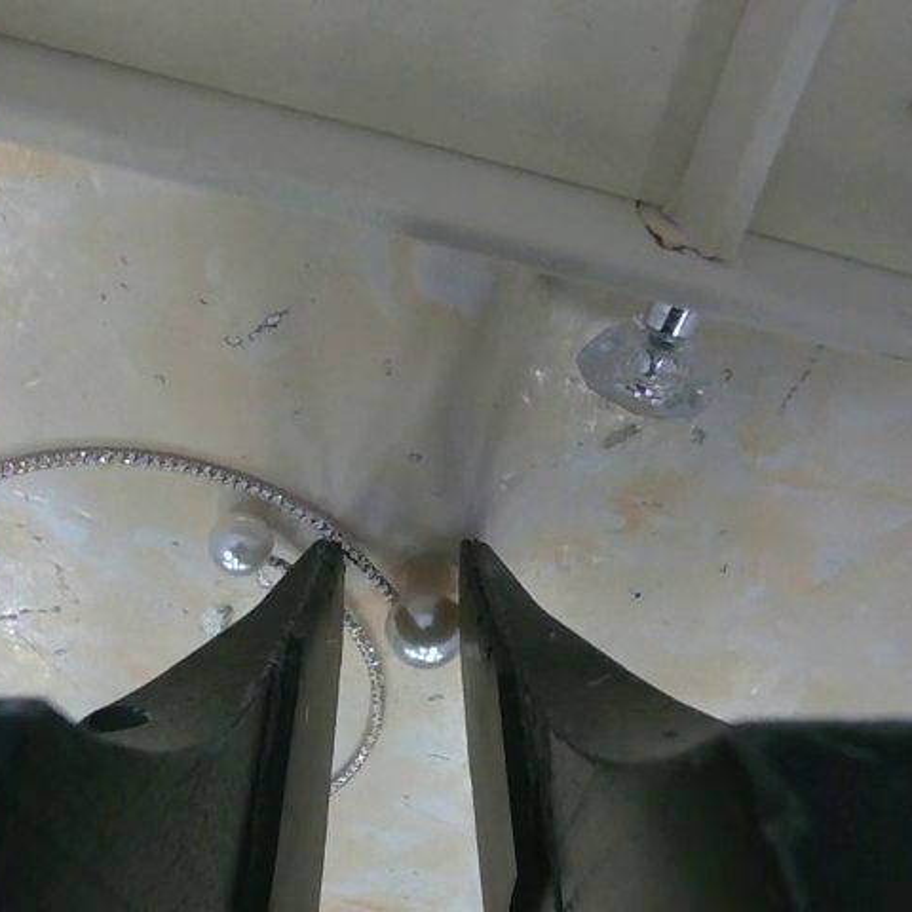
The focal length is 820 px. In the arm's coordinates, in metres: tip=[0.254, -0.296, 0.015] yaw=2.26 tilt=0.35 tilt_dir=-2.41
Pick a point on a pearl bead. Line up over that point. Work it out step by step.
Pearl bead: at (242, 536)
Spot straight below the gripper: (399, 548)
Offset right in the image ≈ -0.029 m
Offset up in the image ≈ 0.002 m
Image right, in the arm's axes = (cos(yaw), sin(yaw)) = (cos(2.26), sin(2.26)) = (-0.636, 0.772)
Image up, in the arm's axes = (-sin(yaw), cos(yaw)) = (-0.772, -0.636)
Move = offset right × image right + offset up × image up = -0.029 × (-0.636, 0.772) + 0.002 × (-0.772, -0.636) = (0.017, -0.024) m
Goal = tip + move = (0.254, -0.296) + (0.017, -0.024) = (0.271, -0.320) m
Length of the move = √(0.017² + (-0.024)²) = 0.029 m
Lined up before moving (within 0.02 m)? 0.029 ≥ 0.02, so no
